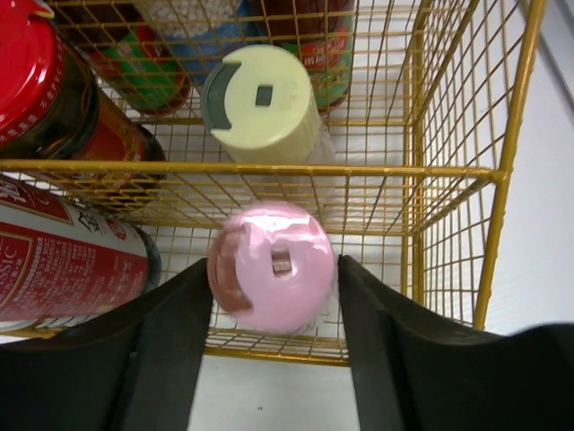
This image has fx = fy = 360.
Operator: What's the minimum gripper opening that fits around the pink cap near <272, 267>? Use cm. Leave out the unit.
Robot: 4.5
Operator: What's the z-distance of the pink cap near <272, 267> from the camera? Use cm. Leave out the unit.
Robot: 12.7
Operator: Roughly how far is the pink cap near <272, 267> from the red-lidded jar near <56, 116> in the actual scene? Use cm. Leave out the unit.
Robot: 10.4
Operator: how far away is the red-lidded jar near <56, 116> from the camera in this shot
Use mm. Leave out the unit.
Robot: 138
